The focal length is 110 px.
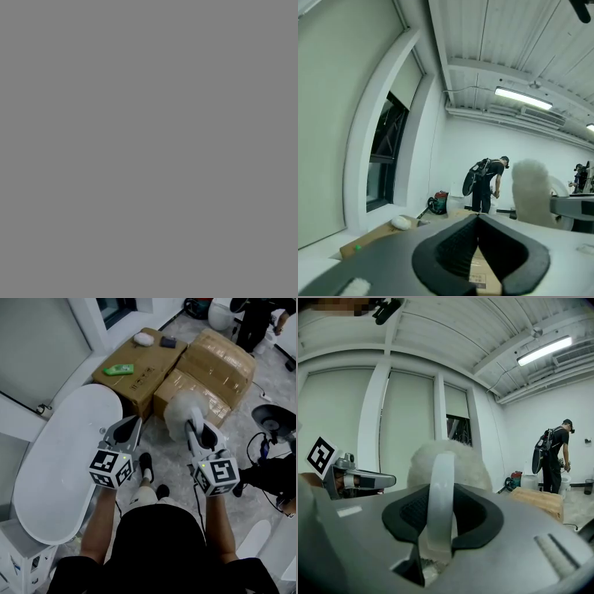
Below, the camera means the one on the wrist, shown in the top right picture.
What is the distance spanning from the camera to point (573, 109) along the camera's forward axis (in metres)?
1.503

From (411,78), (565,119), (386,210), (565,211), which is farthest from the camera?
(565,119)

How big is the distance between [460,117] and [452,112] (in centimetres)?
30.7

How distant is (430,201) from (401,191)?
3.839ft

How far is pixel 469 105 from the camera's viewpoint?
3.025 meters

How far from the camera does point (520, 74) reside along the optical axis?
1423 mm

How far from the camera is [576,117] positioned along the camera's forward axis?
1.617 meters

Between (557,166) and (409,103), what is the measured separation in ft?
14.113

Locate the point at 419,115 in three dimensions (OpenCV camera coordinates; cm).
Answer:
(-40.0, -49.1, 173.2)

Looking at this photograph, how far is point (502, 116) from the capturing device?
2491 millimetres

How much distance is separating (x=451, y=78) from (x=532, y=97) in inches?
63.69

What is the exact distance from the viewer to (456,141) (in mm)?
3046

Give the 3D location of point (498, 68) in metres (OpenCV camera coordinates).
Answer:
(0.752, -1.319, 1.511)

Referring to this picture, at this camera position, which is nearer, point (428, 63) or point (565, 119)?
point (428, 63)

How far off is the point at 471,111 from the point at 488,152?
1.147 meters

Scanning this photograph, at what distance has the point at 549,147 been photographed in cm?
255.5

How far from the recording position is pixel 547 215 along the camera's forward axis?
4.09 inches

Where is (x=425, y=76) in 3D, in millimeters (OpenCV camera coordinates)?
(-387, -1191, 1827)

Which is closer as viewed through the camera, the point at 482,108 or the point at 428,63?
the point at 428,63

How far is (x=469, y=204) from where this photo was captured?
261.7cm

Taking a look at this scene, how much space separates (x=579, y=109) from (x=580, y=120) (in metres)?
0.515

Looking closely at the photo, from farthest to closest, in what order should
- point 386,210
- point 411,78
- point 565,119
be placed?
point 565,119 → point 411,78 → point 386,210
